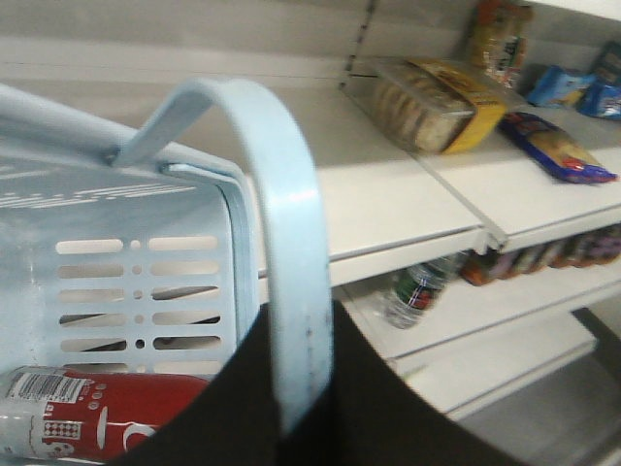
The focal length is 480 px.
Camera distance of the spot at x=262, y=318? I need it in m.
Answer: 0.097m
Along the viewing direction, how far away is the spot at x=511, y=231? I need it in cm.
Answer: 63.5cm
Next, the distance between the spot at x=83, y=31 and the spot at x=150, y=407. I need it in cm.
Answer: 47.0cm
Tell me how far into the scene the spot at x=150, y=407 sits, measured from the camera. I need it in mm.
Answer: 272mm
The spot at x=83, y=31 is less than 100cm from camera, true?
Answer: yes
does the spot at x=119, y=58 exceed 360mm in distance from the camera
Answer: yes
